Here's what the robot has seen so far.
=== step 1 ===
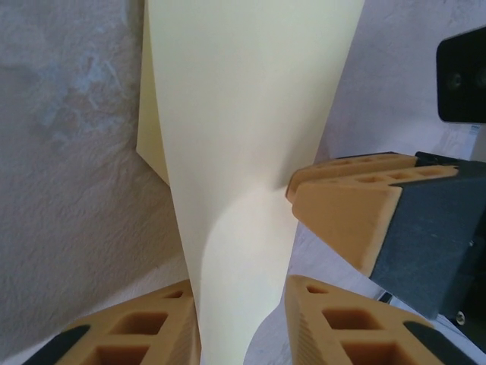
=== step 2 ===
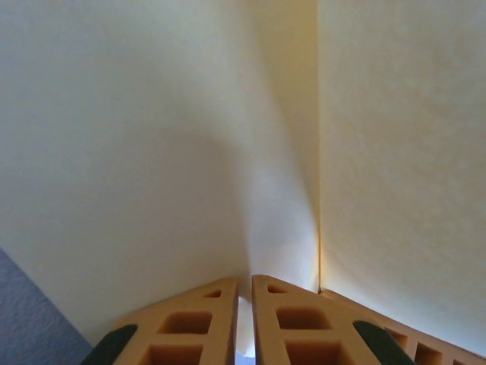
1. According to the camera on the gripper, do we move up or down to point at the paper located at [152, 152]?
Up
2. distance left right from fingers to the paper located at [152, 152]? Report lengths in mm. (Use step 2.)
18 millimetres left
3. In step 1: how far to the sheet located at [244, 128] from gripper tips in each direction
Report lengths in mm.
0 millimetres right, 42 millimetres up, 34 millimetres forward
